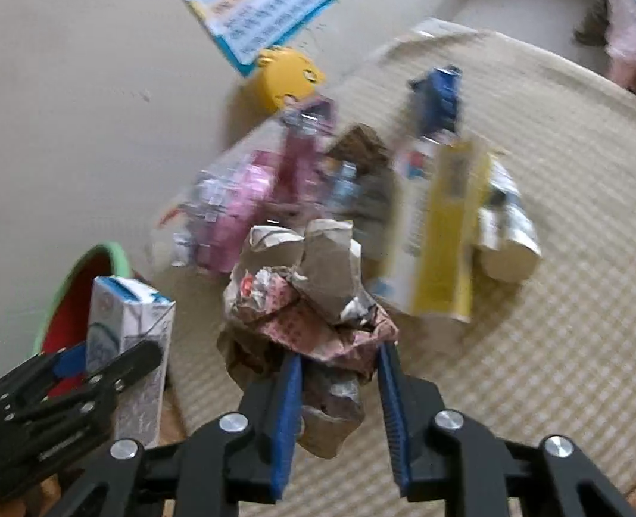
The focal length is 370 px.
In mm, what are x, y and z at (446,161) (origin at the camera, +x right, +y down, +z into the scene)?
(82, -63, 220)

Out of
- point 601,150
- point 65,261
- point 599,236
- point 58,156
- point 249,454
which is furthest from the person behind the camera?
point 65,261

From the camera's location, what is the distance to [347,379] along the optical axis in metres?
0.121

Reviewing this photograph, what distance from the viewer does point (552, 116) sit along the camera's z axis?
276 millimetres

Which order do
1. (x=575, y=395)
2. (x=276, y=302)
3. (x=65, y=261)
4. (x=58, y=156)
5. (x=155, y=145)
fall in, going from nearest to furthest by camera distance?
(x=276, y=302) < (x=575, y=395) < (x=58, y=156) < (x=65, y=261) < (x=155, y=145)

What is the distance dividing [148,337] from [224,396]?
10.7cm

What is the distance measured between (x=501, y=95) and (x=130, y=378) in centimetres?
39.9

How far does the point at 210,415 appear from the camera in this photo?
0.276 metres

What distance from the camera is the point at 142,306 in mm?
194

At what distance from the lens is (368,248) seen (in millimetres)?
262

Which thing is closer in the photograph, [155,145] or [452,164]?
[452,164]

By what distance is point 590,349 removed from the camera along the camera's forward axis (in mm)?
178

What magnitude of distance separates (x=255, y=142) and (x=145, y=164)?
325mm

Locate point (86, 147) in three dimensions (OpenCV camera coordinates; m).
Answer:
(-0.423, -0.200, 0.548)

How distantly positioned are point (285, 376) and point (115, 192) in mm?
663

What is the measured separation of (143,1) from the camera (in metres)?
0.509

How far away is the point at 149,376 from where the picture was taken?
204 millimetres

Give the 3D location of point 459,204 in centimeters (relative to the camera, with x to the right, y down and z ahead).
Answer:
(8.5, -3.3, 20.8)

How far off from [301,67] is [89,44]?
0.469 m

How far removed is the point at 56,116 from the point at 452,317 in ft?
2.193

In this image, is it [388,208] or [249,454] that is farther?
[388,208]

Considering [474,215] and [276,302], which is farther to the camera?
[474,215]

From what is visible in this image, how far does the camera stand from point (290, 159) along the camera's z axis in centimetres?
29.4
